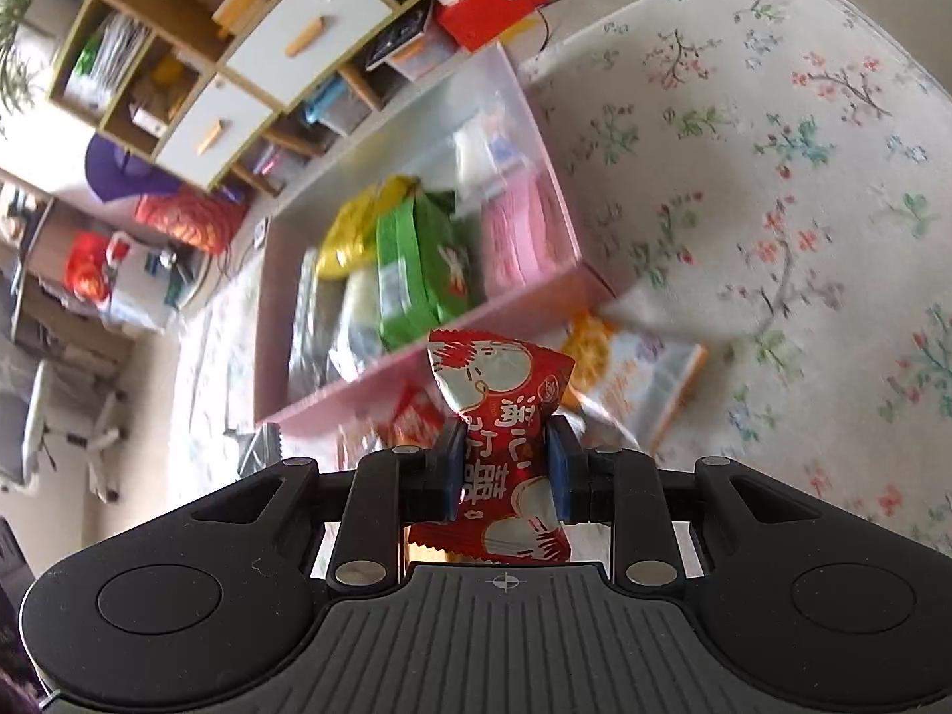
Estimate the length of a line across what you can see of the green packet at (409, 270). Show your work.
Real span ≈ 4.9 cm
Opposite edges: (378, 272), (465, 269)
Apparent span = sqrt((465 - 378)^2 + (272 - 269)^2) = 87 px
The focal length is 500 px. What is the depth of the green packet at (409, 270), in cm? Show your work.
Depth = focal length * real span / apparent span = 500 * 4.9 / 87 = 28.2 cm
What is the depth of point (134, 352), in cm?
189.0
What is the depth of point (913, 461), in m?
0.13
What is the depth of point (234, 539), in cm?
5.8
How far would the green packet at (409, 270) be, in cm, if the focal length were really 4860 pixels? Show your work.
Depth = focal length * real span / apparent span = 4860 * 4.9 / 87 = 273.7 cm
